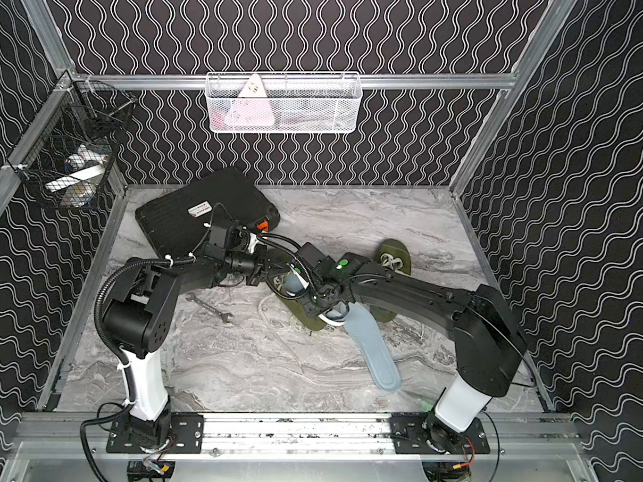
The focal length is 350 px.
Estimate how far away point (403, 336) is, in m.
0.90
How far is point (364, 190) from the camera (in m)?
1.23
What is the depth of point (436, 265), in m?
1.04
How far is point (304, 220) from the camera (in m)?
1.15
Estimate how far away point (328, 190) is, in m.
1.23
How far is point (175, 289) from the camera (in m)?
0.54
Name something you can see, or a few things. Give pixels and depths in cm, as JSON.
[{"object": "silver combination wrench", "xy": [225, 315], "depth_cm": 92.7}]
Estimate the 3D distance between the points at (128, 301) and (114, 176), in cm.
79.0
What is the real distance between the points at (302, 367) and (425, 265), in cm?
47.5
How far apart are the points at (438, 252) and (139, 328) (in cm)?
89.1
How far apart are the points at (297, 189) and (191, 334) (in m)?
0.60
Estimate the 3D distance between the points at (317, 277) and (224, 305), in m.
0.37
